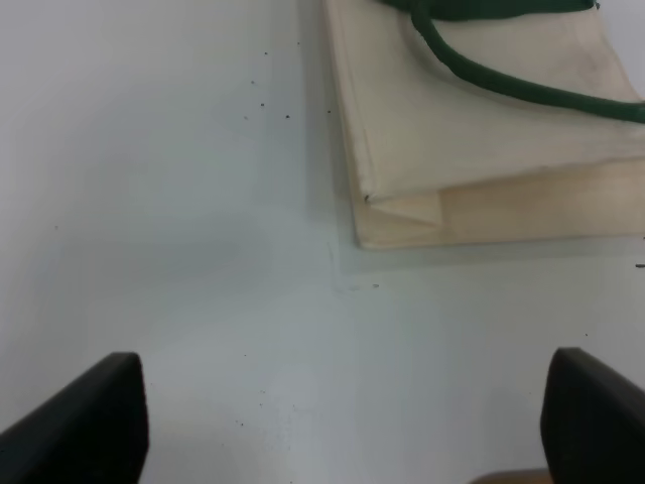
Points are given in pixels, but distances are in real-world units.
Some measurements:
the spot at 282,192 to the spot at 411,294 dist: 0.11m
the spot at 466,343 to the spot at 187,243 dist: 0.18m
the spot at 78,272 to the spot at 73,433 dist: 0.29m
